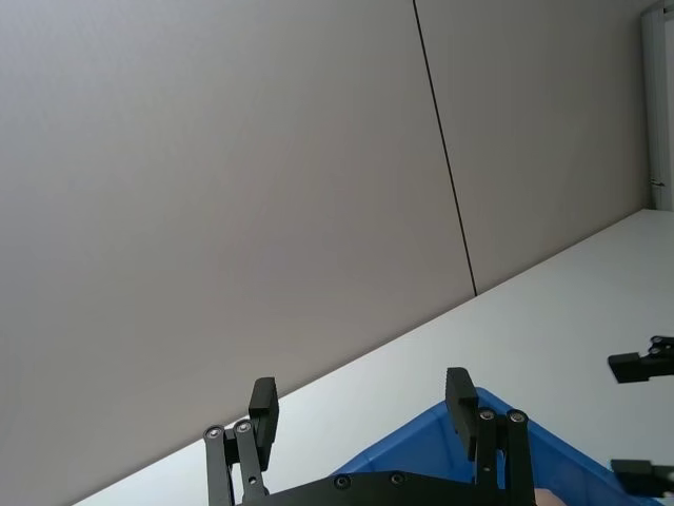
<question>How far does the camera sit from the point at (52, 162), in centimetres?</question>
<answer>44.4 centimetres</answer>
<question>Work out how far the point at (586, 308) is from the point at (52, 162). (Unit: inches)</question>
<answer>26.9 inches</answer>
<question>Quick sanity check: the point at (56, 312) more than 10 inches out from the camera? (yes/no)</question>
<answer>Yes</answer>
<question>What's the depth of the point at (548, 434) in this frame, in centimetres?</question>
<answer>32.3 centimetres</answer>
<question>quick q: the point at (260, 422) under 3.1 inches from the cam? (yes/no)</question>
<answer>No</answer>
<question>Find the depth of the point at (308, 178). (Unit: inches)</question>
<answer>21.8 inches</answer>
